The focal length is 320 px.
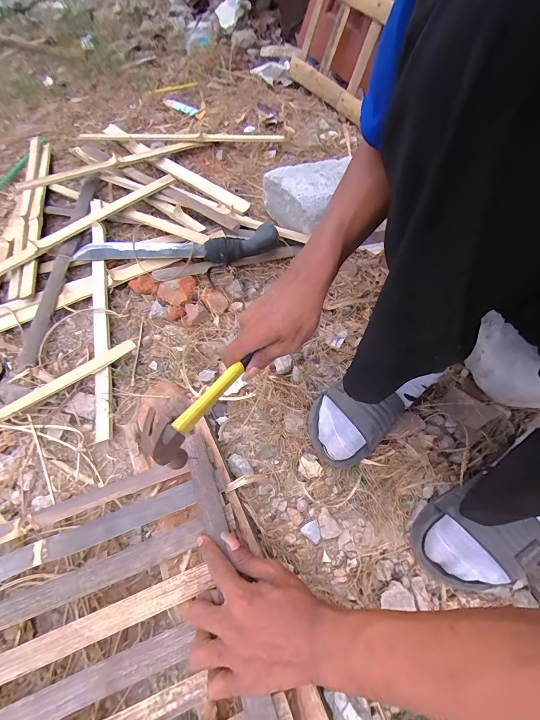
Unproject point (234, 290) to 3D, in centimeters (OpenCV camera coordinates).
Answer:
(-6.8, -13.1, 59.9)

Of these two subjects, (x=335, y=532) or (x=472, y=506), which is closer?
(x=472, y=506)

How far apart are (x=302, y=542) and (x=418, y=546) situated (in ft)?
0.466

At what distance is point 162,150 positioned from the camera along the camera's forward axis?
808mm

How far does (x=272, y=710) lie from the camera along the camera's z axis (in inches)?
11.17

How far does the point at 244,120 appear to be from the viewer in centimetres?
94.6

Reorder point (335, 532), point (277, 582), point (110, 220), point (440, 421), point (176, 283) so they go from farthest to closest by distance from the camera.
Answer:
1. point (110, 220)
2. point (176, 283)
3. point (440, 421)
4. point (335, 532)
5. point (277, 582)

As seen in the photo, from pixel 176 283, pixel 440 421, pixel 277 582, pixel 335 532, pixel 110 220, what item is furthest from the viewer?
pixel 110 220

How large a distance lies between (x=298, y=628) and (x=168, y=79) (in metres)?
1.532

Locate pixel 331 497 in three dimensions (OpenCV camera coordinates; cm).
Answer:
(8.4, 18.9, 43.4)

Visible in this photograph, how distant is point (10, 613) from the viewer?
33.7cm

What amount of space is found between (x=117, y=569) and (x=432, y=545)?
1.198ft

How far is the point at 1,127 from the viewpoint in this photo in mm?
879

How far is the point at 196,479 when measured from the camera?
0.388m

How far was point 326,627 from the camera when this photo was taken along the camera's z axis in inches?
10.46

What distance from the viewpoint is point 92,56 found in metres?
1.042

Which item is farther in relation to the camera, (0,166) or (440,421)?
(0,166)

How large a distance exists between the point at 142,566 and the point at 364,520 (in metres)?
0.275

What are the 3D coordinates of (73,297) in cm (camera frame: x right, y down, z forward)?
(-37.2, -11.9, 60.1)

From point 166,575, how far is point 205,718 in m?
0.124

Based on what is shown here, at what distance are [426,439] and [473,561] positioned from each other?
154mm

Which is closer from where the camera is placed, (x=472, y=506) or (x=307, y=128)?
(x=472, y=506)

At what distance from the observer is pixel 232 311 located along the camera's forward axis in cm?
57.9
